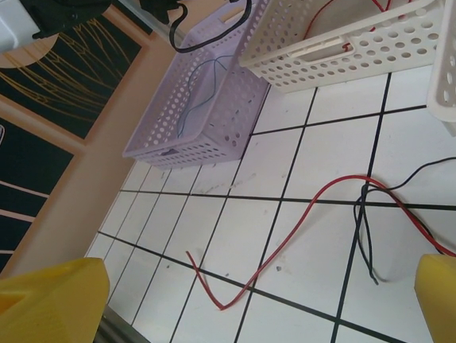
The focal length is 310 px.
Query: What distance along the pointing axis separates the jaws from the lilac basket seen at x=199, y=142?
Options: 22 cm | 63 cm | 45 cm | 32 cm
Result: 32 cm
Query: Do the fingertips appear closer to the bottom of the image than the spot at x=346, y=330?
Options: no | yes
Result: no
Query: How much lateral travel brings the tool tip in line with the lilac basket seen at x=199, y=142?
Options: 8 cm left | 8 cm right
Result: 8 cm left
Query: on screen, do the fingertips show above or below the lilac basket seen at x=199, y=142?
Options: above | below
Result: below
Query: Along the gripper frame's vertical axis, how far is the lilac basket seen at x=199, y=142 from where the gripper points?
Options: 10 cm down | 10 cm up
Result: 10 cm down
